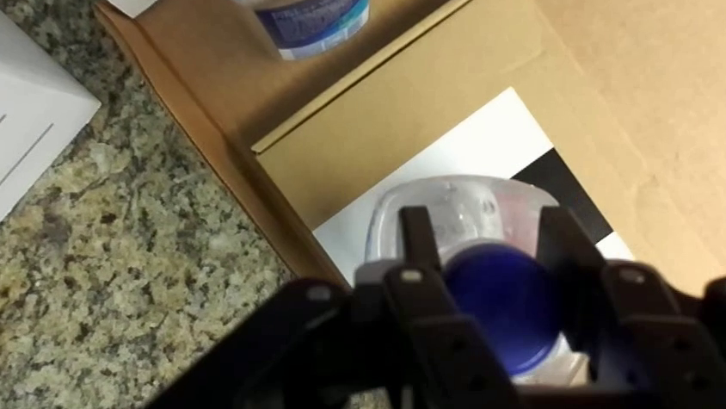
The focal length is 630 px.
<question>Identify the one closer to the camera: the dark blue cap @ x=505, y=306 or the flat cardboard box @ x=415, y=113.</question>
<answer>dark blue cap</answer>
